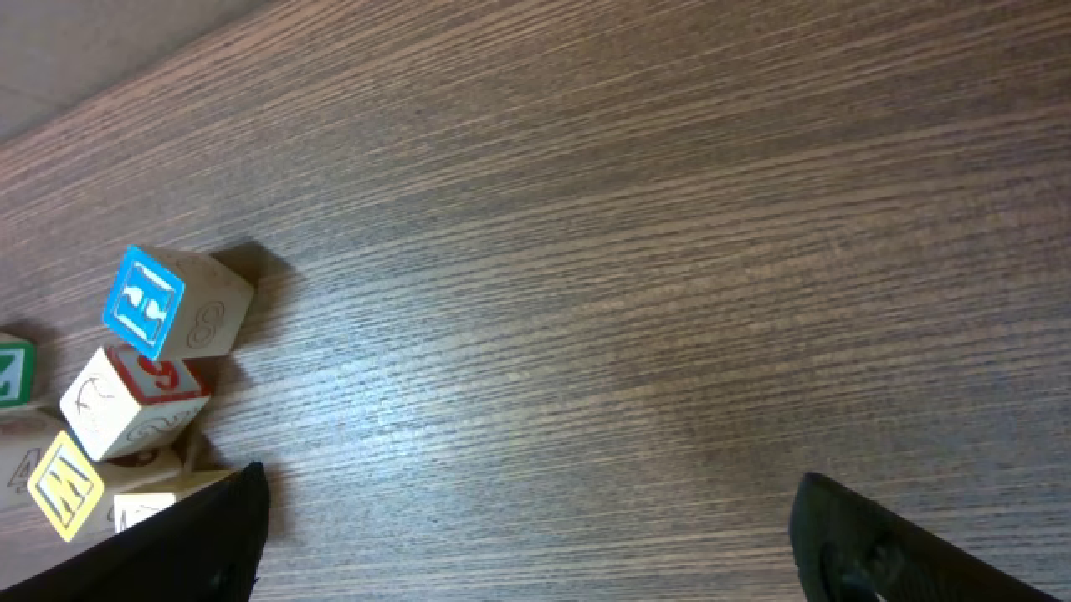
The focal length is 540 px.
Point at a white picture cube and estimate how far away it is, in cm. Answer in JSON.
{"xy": [30, 427], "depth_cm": 22.4}
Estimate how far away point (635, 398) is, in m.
0.161
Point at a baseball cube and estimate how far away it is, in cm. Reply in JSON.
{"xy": [76, 484], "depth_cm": 18.8}
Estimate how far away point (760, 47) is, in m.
0.153
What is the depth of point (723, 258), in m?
0.154
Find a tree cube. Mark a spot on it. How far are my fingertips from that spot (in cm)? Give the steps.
Where the fingertips would meet: at (529, 498), depth ≈ 9.5 cm
Tree cube: at (179, 300), depth ≈ 17.7 cm
Ahead = object depth − fingertip depth = 17.7 − 9.5 = 8.2 cm
Right of the fingertips ≈ -11.5 cm
Down from the fingertips ≈ -3.5 cm
Distance = √(ahead² + right² + down²) = √(8.2² + (-11.5)² + (-3.5)²) = 14.6 cm
